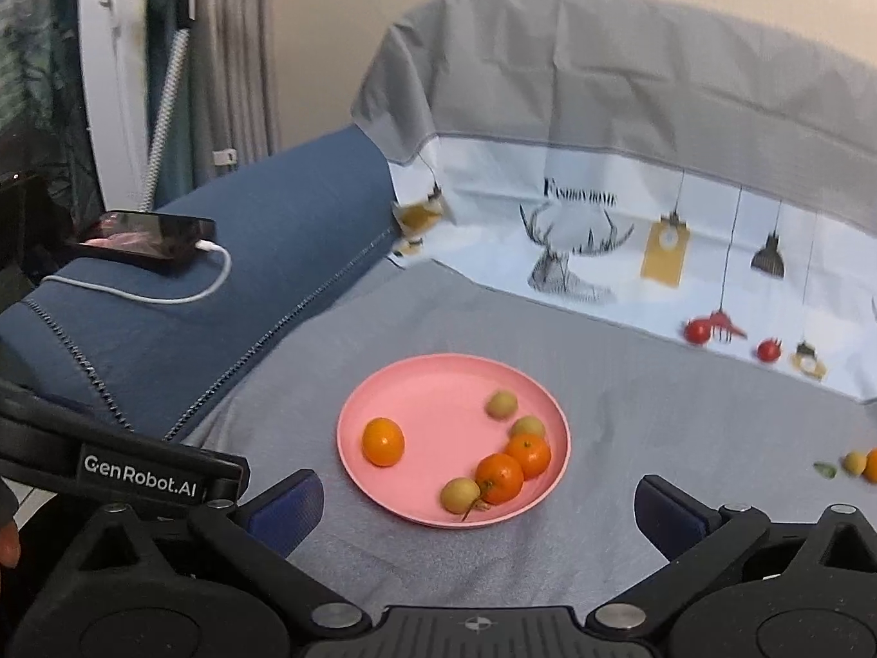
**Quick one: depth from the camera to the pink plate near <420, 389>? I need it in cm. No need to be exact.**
Close to 47 centimetres.

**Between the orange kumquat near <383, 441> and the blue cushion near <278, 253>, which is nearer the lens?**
That would be the orange kumquat.

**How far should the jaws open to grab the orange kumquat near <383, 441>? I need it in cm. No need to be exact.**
Probably around 4 centimetres.

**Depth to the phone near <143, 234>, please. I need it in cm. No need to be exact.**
Roughly 36 centimetres from the viewpoint.

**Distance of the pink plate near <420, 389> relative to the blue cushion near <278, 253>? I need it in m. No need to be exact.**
0.21 metres

